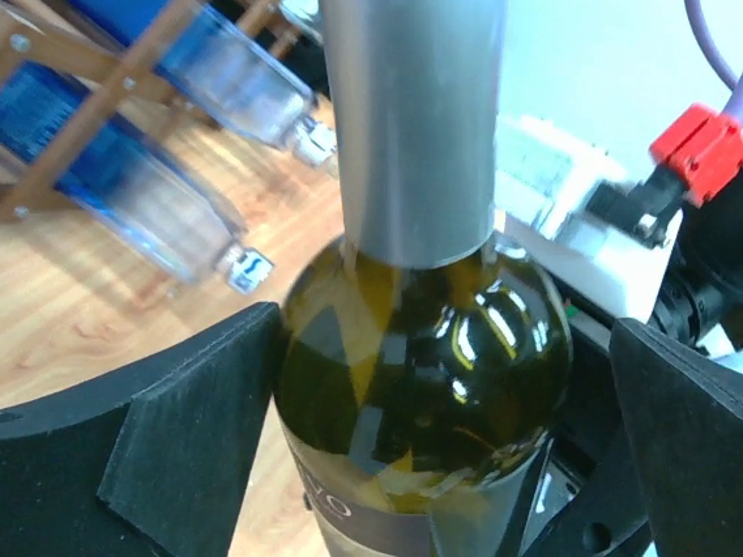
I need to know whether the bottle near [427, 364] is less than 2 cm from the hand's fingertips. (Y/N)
N.
